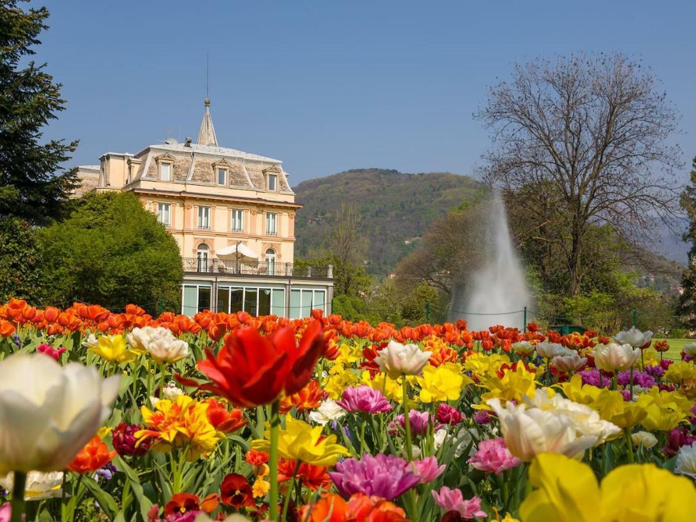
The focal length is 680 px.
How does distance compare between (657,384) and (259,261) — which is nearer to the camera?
(657,384)

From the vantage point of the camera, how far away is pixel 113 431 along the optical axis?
1826 millimetres

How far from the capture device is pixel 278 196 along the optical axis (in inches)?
1551

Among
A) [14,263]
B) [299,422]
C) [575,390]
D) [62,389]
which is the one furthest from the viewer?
[14,263]

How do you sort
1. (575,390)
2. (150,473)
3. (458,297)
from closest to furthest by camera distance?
(575,390), (150,473), (458,297)

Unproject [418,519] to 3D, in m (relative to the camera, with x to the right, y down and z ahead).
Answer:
(0.14, 0.53, 1.39)

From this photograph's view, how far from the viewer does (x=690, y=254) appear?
3853cm

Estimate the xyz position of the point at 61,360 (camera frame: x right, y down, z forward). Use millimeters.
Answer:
(-1426, 496, 3345)

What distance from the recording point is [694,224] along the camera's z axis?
38.4m

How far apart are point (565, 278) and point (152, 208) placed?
69.8 ft

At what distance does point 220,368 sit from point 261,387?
0.20 ft

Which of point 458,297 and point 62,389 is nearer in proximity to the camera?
point 62,389

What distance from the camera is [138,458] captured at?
1.91m

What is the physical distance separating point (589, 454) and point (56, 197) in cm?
2171

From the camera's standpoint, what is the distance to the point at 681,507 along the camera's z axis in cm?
50

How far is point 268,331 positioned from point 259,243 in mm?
33920

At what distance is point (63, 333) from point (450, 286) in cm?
2926

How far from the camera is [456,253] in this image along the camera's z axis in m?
28.4

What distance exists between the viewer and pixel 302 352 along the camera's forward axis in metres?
0.79

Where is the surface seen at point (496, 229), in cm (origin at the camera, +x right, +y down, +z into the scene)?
(490, -105, 2256)

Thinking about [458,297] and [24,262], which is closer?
[24,262]

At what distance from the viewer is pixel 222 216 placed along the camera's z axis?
37397mm

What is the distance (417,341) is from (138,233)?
23.1 metres
